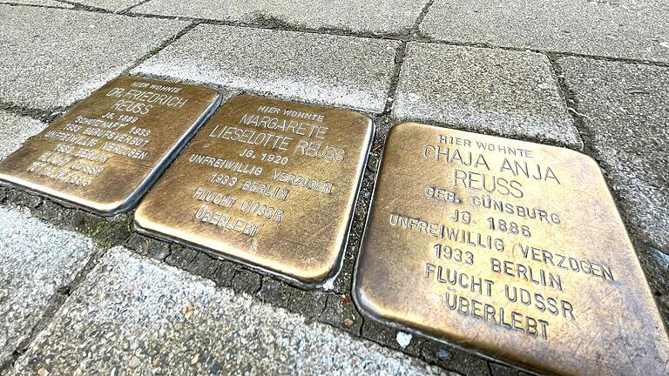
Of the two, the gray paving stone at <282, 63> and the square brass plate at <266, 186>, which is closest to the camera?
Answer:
The square brass plate.
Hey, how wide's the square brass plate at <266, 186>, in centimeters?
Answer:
About 8.6 cm.
